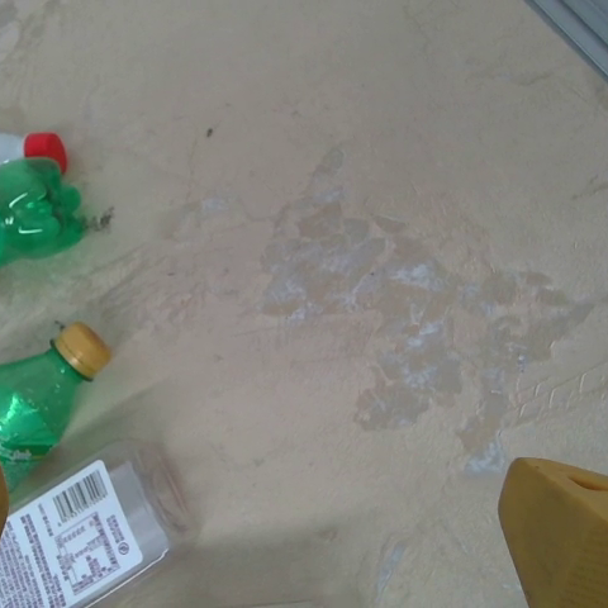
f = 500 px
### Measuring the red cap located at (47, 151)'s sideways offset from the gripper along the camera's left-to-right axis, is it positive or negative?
Negative

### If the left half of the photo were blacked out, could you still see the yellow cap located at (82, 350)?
No

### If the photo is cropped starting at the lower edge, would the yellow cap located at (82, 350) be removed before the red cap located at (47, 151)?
Yes

